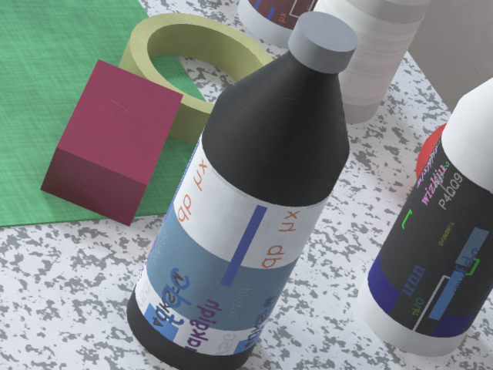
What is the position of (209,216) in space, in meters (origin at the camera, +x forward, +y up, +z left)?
(0.995, -0.015, 0.018)

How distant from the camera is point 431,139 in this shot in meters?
1.211

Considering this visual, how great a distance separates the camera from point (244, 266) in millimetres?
1005

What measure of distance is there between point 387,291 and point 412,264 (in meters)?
0.026

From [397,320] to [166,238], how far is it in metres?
0.157

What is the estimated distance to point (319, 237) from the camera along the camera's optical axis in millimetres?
1173

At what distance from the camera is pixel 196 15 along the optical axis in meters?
1.303

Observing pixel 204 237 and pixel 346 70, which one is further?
pixel 346 70

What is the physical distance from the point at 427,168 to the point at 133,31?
0.739 ft

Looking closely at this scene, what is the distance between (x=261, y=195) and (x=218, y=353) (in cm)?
10.5

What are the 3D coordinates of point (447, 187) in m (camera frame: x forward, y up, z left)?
(1.067, -0.001, -0.103)

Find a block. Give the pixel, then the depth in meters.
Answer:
(112,142), 1.117 meters

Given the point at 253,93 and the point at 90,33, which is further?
the point at 90,33

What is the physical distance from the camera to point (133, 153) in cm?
111.7

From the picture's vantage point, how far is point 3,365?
100.5cm

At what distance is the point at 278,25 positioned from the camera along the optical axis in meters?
1.300

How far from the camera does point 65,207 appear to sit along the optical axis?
1.111 meters

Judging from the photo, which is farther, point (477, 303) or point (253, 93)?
point (477, 303)
